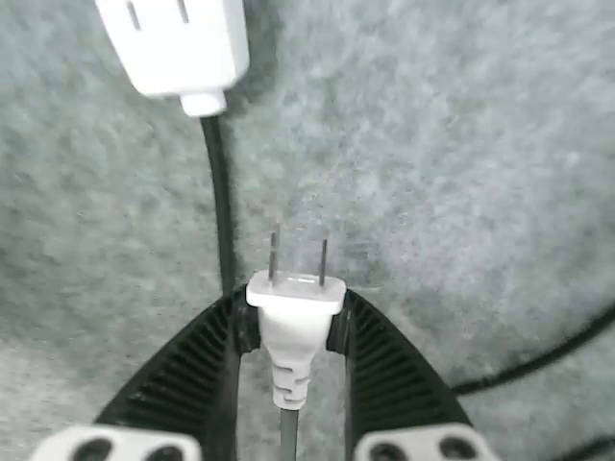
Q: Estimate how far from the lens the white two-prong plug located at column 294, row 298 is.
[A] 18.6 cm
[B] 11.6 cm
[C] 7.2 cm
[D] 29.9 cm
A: B
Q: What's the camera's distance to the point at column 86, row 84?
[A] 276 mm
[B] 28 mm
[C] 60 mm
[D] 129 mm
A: D
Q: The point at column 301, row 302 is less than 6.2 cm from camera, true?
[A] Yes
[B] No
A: B
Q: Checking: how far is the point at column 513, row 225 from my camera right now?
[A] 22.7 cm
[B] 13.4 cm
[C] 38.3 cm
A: B
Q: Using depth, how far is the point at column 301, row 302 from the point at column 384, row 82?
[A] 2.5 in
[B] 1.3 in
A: A
